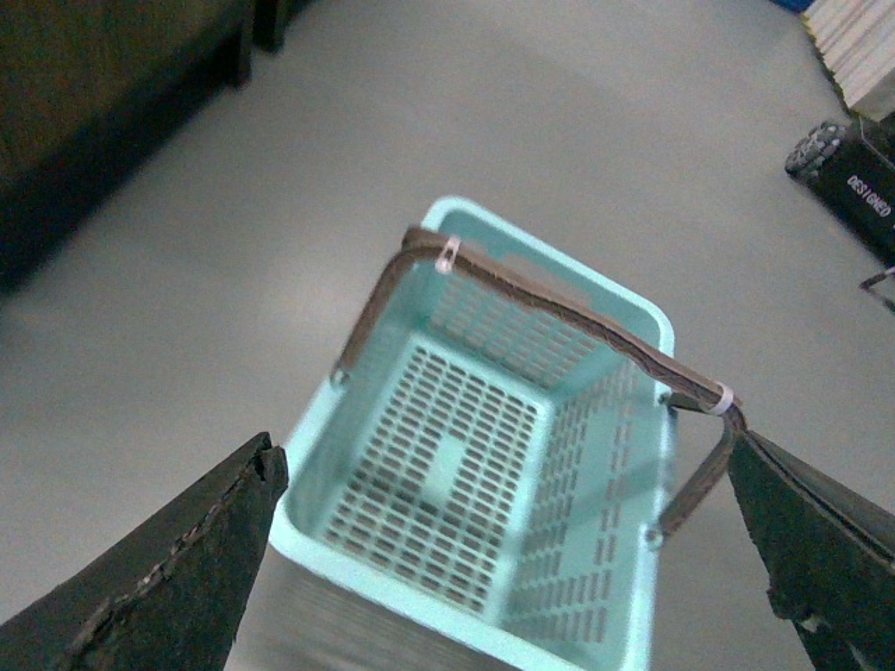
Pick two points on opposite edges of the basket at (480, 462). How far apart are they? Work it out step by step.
True size ≈ 26.2 cm
Edge pixels: (341, 360), (652, 527)
Size in the image = √((652 - 341)² + (527 - 360)²) = 353 px
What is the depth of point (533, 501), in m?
0.634
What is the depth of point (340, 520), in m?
0.555
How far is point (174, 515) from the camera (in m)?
0.077
